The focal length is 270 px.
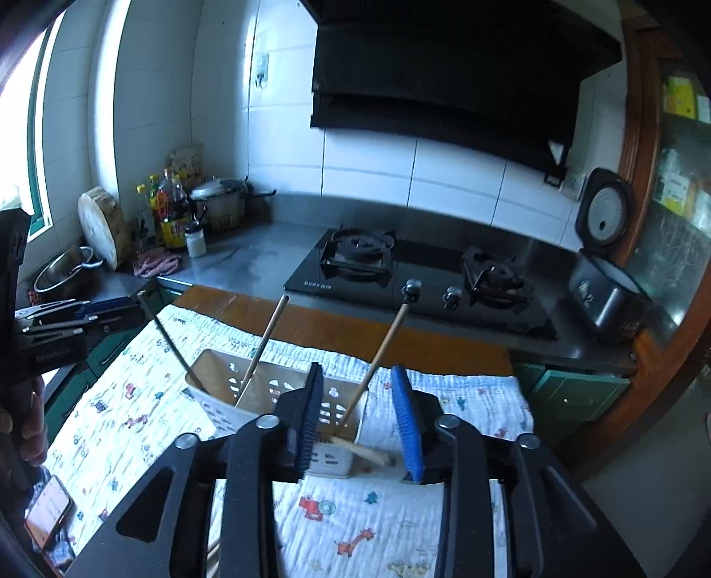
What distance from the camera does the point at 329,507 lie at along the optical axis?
272 millimetres

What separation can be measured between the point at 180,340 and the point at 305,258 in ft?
1.455

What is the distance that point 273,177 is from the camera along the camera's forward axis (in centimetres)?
99.3

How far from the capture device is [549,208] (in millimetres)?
808

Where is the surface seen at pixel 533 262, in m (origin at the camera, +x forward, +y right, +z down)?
(0.916, 0.718, -0.163)

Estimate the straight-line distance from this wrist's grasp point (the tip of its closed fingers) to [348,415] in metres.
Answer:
0.156

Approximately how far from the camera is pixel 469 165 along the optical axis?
32.07 inches

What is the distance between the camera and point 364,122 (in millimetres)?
761

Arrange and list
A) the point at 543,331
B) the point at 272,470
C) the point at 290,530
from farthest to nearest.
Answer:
the point at 543,331
the point at 290,530
the point at 272,470

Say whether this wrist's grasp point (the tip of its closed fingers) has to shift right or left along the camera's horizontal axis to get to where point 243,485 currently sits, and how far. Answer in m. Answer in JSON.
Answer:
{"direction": "left", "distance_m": 0.028}

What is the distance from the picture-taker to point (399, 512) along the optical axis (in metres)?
0.269

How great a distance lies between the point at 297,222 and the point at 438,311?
67.9 cm

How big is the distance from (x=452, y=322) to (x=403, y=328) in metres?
0.139

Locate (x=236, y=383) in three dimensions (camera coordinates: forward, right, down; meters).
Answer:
(0.314, -0.149, 0.102)

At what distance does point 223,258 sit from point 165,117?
72.7cm

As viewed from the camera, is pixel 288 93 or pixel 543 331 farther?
pixel 288 93

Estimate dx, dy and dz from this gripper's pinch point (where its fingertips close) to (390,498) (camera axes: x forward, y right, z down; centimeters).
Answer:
(15.7, 4.6, 21.6)

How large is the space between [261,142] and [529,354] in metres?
1.158

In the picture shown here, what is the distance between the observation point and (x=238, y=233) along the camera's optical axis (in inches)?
37.12

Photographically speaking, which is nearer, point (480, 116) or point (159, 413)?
point (159, 413)

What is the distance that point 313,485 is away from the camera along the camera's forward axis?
0.295 m

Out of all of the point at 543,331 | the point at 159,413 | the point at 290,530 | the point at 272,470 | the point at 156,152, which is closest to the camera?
the point at 272,470

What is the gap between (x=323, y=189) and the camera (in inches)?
38.86

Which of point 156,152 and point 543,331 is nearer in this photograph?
point 543,331

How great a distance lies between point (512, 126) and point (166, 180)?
1166 mm

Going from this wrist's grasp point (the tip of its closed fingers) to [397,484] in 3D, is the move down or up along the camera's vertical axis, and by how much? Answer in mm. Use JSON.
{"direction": "down", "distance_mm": 205}

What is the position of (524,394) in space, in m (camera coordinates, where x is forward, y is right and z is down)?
(0.621, 0.471, 0.252)
